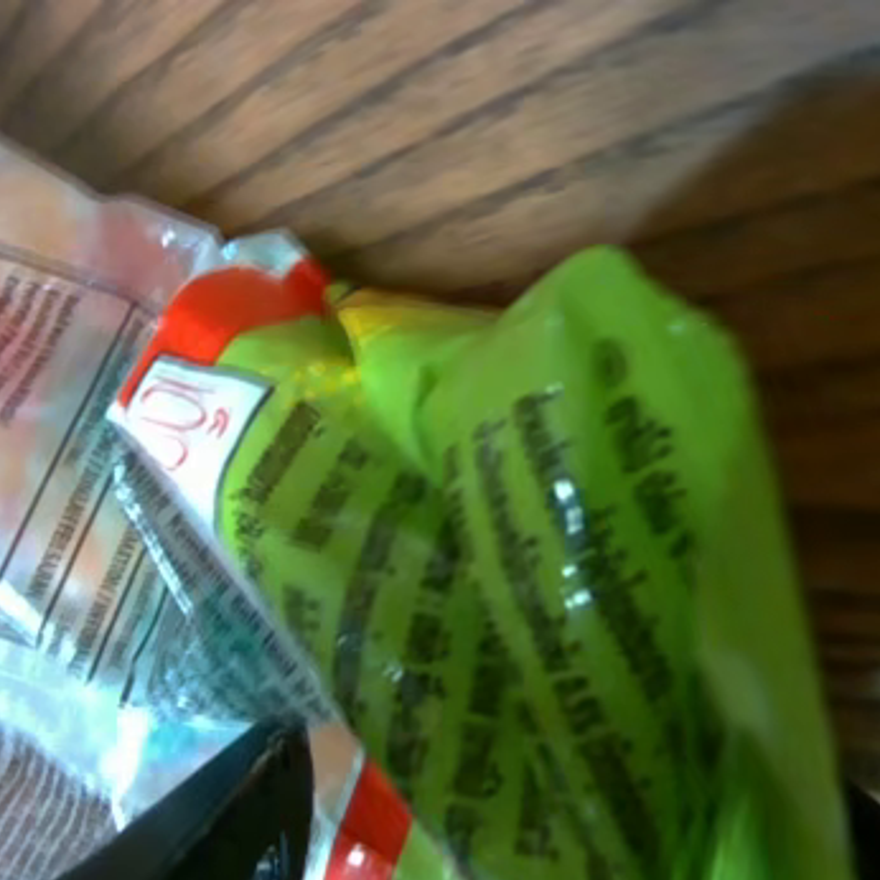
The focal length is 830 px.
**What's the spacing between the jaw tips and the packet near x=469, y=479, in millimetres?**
38

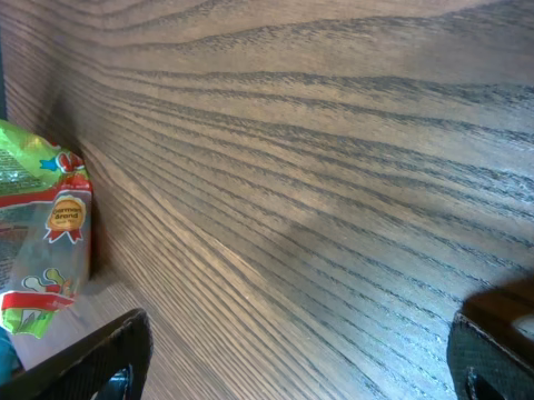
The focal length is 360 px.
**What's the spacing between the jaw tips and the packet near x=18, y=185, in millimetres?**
214

